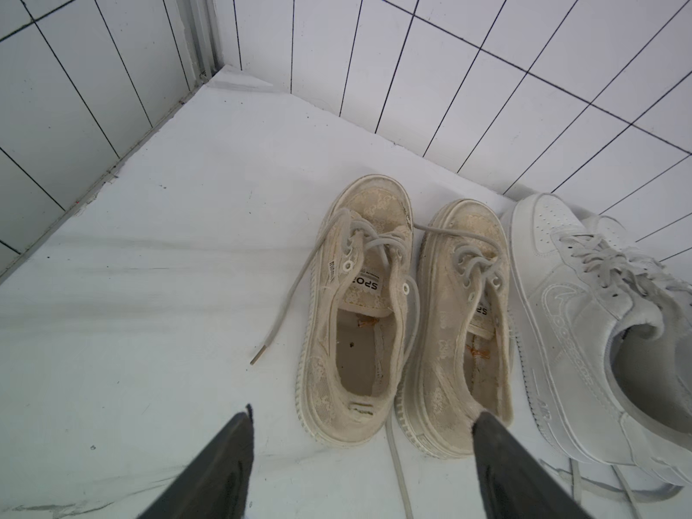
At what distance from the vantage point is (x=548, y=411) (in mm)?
267

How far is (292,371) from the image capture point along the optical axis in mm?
256

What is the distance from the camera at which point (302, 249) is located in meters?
0.307

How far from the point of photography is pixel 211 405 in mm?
233

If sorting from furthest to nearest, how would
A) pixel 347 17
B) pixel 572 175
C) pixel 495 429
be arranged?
pixel 572 175 > pixel 347 17 > pixel 495 429

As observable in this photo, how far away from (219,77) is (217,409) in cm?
37.5

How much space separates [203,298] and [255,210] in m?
0.100

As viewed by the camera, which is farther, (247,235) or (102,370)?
(247,235)

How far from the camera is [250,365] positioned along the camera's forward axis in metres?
0.251

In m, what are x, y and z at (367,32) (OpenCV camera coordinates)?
(0.027, -0.257, 0.352)

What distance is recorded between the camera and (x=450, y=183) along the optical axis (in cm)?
40.3

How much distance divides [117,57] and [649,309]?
551mm

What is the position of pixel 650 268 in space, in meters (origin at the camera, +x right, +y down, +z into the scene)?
(0.324, 0.009, 0.301)

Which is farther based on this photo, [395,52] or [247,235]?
[395,52]

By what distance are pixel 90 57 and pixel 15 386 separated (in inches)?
11.17

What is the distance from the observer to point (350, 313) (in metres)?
0.264

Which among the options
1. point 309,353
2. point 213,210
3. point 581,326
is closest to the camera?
point 309,353

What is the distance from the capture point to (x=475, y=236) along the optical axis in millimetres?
275

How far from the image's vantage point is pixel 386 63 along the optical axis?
0.370m

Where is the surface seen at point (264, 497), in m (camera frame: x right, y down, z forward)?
(-0.060, 0.165, 0.216)

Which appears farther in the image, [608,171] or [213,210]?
[608,171]

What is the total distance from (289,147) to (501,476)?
35.7cm

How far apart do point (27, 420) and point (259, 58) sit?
17.15 inches
